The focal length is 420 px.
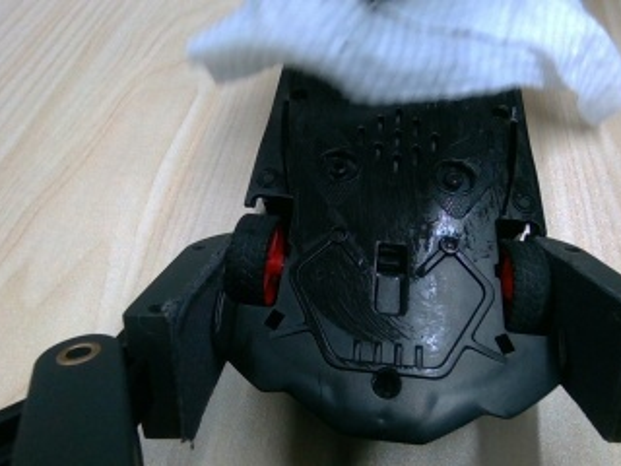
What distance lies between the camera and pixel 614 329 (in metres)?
0.059

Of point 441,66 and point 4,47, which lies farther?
point 4,47

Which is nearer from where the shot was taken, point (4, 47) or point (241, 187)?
point (241, 187)

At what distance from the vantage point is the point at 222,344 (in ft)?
0.254

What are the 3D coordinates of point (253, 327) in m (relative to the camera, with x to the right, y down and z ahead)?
(-0.010, 0.017, 0.077)

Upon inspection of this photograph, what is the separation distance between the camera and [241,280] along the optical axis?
0.079 metres

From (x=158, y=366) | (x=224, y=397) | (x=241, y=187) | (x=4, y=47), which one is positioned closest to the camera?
(x=158, y=366)

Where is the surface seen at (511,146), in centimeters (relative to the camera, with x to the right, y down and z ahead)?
(4.4, -1.9, 8.9)

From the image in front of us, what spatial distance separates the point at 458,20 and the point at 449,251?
0.225 ft

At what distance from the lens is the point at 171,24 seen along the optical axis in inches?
7.63

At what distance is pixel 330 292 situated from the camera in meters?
0.077

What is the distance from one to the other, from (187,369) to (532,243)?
0.066m

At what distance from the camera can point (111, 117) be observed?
0.546 feet

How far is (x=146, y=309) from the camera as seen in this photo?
64 millimetres

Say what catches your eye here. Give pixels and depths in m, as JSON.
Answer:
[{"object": "upturned black toy car", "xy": [394, 253], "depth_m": 0.078}]

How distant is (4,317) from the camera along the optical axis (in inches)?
5.05

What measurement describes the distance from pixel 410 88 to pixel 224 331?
0.067 m

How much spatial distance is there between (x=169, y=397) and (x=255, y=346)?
16 millimetres
